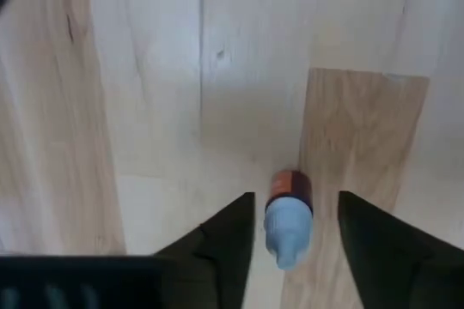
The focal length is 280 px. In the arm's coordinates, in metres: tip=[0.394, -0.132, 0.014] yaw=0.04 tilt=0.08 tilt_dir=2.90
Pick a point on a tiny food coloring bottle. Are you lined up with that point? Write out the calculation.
Tiny food coloring bottle: pixel (289, 218)
Spot straight below the gripper: (299, 205)
Gap right in the image ~ -0.003 m
Gap up in the image ~ 0.004 m
Image right, in the arm's axes = (cos(yaw), sin(yaw)) = (cos(0.04), sin(0.04)) = (0.999, 0.040)
Image up, in the arm's axes = (-sin(yaw), cos(yaw)) = (-0.040, 0.999)
Move = gap right * image right + gap up * image up = -0.003 * (0.999, 0.040) + 0.004 * (-0.040, 0.999) = (-0.003, 0.004) m
Target = tip + move = (0.394, -0.132) + (-0.003, 0.004) = (0.391, -0.128) m
Distance to move = sqrt((-0.003)**2 + 0.004**2) = 0.005 m
Lined up (within 0.02 m)? 0.005 < 0.02, so yes
